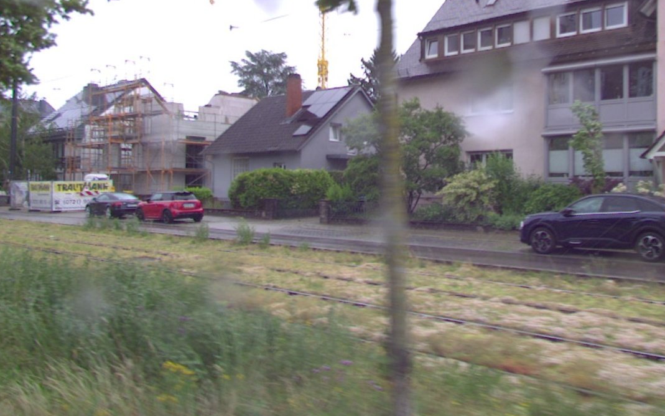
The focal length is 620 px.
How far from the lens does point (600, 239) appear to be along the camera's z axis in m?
14.4

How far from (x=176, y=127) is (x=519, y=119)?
94.8 feet

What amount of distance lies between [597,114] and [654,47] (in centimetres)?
438

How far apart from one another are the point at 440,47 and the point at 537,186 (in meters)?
9.03

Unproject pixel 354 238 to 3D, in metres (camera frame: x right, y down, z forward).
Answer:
(0.80, 1.02, 21.90)

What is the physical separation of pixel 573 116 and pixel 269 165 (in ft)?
64.5

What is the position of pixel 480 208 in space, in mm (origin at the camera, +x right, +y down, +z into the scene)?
(5528, 31, 22814)

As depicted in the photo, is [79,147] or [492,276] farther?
[79,147]

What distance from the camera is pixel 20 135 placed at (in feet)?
195

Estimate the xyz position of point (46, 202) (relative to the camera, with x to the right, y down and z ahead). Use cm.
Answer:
(-1736, -43, 3955)

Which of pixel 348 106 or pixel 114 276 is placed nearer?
pixel 114 276

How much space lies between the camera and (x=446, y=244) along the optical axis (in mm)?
18902

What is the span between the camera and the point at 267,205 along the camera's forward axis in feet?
99.5

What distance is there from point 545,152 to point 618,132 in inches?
122

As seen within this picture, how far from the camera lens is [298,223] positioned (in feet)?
96.2

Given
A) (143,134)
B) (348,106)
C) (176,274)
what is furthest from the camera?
(143,134)

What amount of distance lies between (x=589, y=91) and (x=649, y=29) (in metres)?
3.06

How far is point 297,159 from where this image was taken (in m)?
36.1

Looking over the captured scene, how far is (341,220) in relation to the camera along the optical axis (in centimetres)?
2699

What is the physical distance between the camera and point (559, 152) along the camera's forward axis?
25.2 meters

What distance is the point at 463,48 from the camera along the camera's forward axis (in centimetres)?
2855

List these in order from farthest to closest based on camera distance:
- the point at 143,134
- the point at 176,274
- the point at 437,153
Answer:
the point at 143,134
the point at 437,153
the point at 176,274
